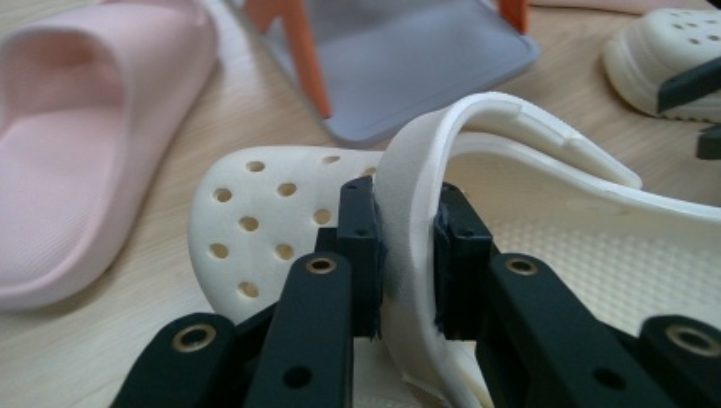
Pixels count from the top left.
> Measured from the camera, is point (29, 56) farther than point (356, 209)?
yes
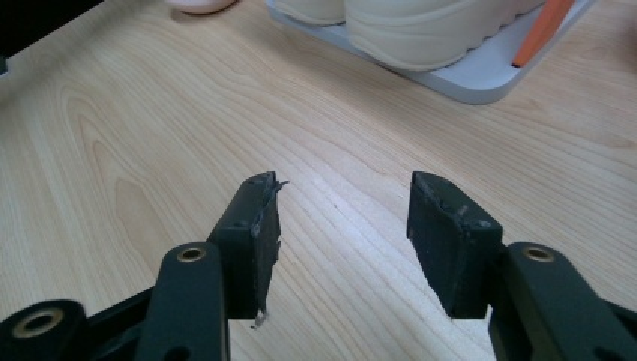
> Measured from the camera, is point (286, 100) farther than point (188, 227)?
yes
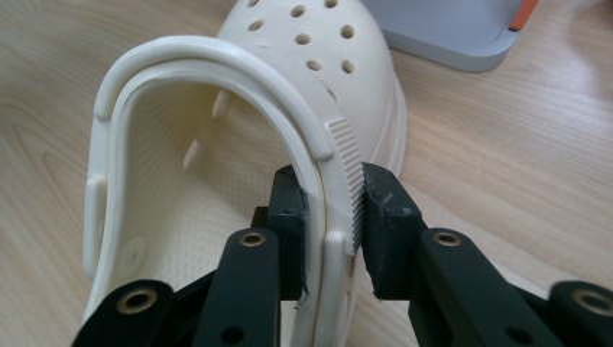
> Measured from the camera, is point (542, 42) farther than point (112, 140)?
yes
